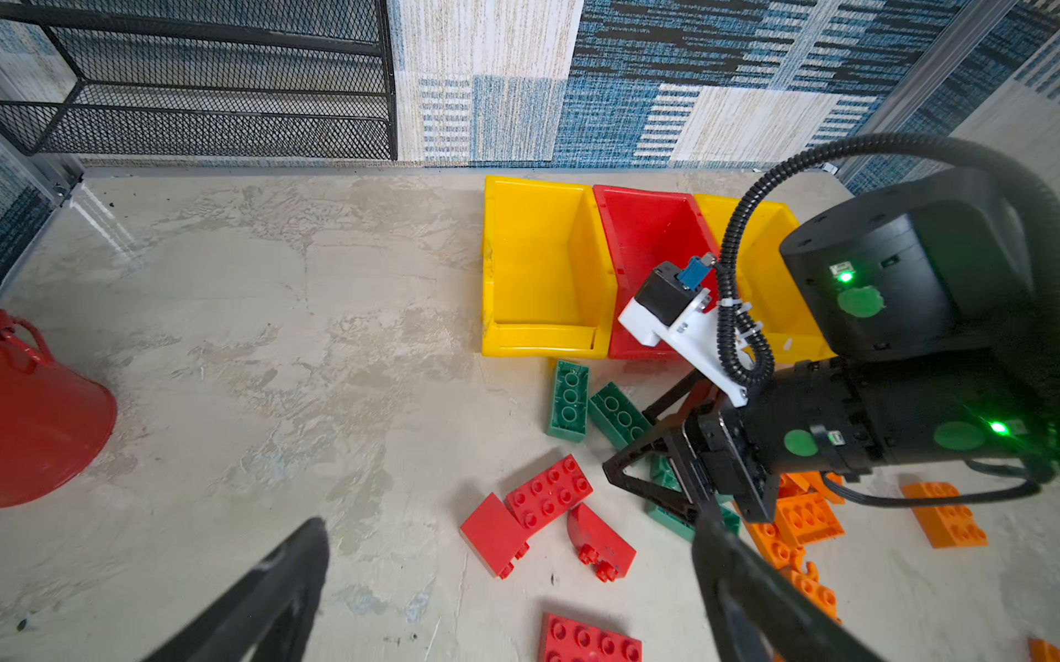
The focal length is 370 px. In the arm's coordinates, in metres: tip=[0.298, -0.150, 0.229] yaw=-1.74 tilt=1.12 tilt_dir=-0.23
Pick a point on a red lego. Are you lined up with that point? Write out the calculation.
Red lego: at (602, 548)
Where the gripper would land if lowered vertically: (464, 591)
Offset right in the image ≈ 0.094 m
Offset up in the image ≈ 0.021 m
Image right, in the arm's axes = (cos(yaw), sin(yaw)) = (cos(-1.74), sin(-1.74)) = (-0.168, -0.986)
Image up, in the arm's axes = (-sin(yaw), cos(yaw)) = (0.986, -0.168)
Move = offset right × image right + offset up × image up = 0.094 × (-0.168, -0.986) + 0.021 × (0.986, -0.168) = (0.005, -0.096) m
Goal = tip + move = (0.298, -0.150) + (0.005, -0.096) = (0.303, -0.246) m
Length of the move = √(0.005² + (-0.096)²) = 0.096 m
Lined up (within 0.02 m)? 0.096 ≥ 0.02, so no
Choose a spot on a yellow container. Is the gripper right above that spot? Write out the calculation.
Yellow container: at (550, 286)
Where the gripper would land if lowered vertically: (464, 591)
Offset right in the image ≈ 0.079 m
Offset up in the image ≈ 0.269 m
Image right, in the arm's axes = (cos(yaw), sin(yaw)) = (cos(-1.74), sin(-1.74)) = (-0.168, -0.986)
Image up, in the arm's axes = (-sin(yaw), cos(yaw)) = (0.986, -0.168)
Move = offset right × image right + offset up × image up = 0.079 × (-0.168, -0.986) + 0.269 × (0.986, -0.168) = (0.252, -0.123) m
Goal = tip + move = (0.298, -0.150) + (0.252, -0.123) = (0.550, -0.273) m
Length of the move = √(0.252² + (-0.123)²) = 0.280 m
Lined up (within 0.02 m)? 0.280 ≥ 0.02, so no
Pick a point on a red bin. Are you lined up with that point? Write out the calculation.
Red bin: at (68, 428)
Where the gripper would land if lowered vertically: (464, 591)
Offset right in the image ≈ -0.284 m
Offset up in the image ≈ 0.085 m
Image right, in the arm's axes = (cos(yaw), sin(yaw)) = (cos(-1.74), sin(-1.74)) = (-0.168, -0.986)
Image up, in the arm's axes = (-sin(yaw), cos(yaw)) = (0.986, -0.168)
Move = offset right × image right + offset up × image up = -0.284 × (-0.168, -0.986) + 0.085 × (0.986, -0.168) = (0.132, 0.266) m
Goal = tip + move = (0.298, -0.150) + (0.132, 0.266) = (0.430, 0.116) m
Length of the move = √(0.132² + 0.266²) = 0.297 m
Lined up (within 0.02 m)? 0.297 ≥ 0.02, so no
